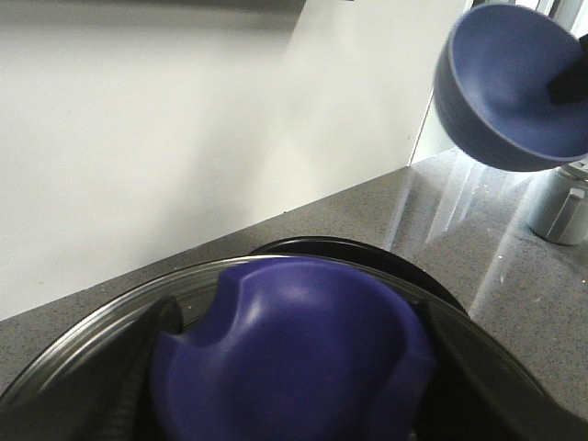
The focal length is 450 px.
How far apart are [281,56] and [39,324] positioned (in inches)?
14.36

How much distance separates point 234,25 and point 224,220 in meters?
0.238

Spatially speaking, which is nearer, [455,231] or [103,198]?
[103,198]

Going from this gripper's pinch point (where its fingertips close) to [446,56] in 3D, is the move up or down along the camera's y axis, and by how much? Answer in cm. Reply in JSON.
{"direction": "up", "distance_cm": 14.5}

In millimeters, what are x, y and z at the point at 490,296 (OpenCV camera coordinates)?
(246, 118, 573)

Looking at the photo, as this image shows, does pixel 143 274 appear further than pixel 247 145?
No

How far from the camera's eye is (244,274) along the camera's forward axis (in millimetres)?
103

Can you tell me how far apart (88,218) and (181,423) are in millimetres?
391

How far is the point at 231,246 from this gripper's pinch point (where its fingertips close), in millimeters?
464

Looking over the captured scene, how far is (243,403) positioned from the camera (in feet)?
0.288

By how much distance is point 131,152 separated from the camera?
1.409ft

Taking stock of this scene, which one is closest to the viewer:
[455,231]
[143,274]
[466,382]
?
[466,382]

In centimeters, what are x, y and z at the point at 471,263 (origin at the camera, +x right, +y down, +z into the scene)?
(24.7, 8.5, 63.4)

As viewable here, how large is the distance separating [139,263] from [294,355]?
44.7cm

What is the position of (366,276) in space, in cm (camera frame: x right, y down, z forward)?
(1.7, 1.8, 10.8)

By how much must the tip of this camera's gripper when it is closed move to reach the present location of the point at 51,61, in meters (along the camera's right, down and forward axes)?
(-0.181, -0.138, 0.226)

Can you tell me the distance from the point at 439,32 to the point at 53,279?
65.7 centimetres

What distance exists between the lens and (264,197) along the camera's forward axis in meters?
0.616

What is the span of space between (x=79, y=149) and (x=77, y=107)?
0.121 feet

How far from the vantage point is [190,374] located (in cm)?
8.8

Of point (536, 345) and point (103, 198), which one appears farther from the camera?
point (536, 345)

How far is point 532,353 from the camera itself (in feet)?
1.626

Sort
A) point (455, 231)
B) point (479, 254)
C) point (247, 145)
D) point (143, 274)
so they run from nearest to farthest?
point (143, 274) < point (247, 145) < point (479, 254) < point (455, 231)

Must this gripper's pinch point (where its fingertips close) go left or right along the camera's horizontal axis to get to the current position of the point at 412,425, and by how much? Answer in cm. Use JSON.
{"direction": "right", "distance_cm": 2.4}

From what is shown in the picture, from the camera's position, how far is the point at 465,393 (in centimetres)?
9.0

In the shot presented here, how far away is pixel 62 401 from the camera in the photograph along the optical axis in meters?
0.067

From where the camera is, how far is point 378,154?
0.793 metres
